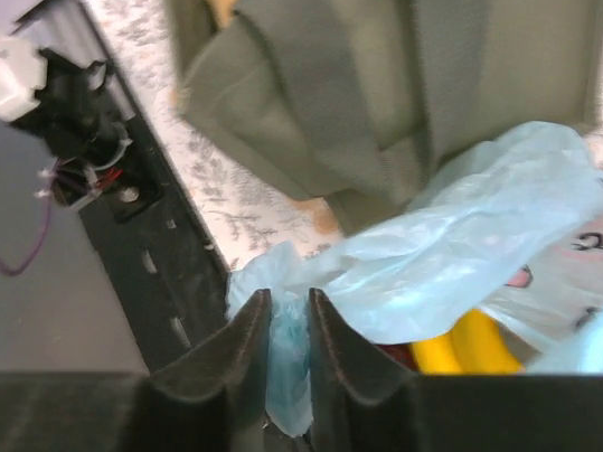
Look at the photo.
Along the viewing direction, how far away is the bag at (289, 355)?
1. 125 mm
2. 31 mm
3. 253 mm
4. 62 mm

1. 125 mm

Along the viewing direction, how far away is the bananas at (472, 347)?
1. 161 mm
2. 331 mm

2. 331 mm

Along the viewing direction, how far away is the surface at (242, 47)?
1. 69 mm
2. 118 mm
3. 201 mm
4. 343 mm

3. 201 mm

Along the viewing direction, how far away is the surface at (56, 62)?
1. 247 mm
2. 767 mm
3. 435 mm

3. 435 mm

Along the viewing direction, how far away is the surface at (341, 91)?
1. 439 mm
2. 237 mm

2. 237 mm

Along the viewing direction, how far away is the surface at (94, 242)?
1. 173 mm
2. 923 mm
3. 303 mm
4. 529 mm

4. 529 mm

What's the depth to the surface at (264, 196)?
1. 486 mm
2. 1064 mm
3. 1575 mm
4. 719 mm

1. 486 mm

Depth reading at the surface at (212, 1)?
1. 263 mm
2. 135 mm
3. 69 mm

1. 263 mm

